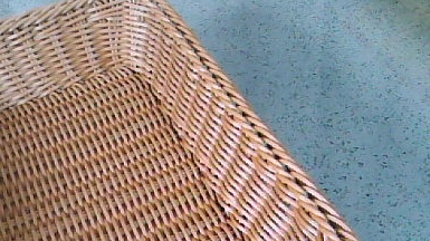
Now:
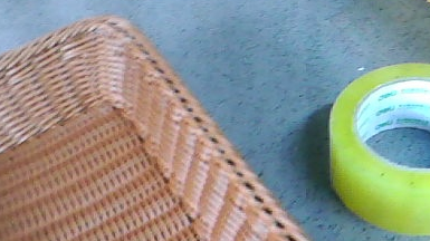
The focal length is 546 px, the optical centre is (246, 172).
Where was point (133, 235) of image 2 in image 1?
[144, 184]
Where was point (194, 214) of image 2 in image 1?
[204, 168]
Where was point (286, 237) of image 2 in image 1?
[293, 180]
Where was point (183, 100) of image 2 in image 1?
[202, 59]
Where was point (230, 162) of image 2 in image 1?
[244, 114]
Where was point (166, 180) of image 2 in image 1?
[180, 138]
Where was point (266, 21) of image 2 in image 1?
[285, 7]
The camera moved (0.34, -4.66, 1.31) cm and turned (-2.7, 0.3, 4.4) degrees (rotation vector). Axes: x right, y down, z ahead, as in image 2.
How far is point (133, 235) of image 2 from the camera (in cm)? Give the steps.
Same point in image 1: (144, 184)
Lens distortion: small
Without the rotation = (144, 184) rotated by (2.7, -0.3, -4.4) degrees = (141, 166)
Disparity in y = 166 - 235 = -69 px
Pixels from centre = 166 - 172 = -6 px
Depth = (focal length × move down - pixels from centre × move ahead) / disparity = (546 × (-4.66) - (-6) × 1.31) / (-69) = (-2544.36 - (-7.86)) / (-69) = -2536.5 / (-69) = 36.8 cm
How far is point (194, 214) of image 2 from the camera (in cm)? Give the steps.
Same point in image 1: (204, 168)
Lens distortion: small
Without the rotation = (204, 168) rotated by (2.7, -0.3, -4.4) degrees = (200, 146)
Disparity in y = 146 - 214 = -68 px
Pixels from centre = 146 - 172 = -26 px
Depth = (focal length × move down - pixels from centre × move ahead) / disparity = (546 × (-4.66) - (-26) × 1.31) / (-68) = (-2544.36 - (-34.06)) / (-68) = -2510.3 / (-68) = 36.9 cm
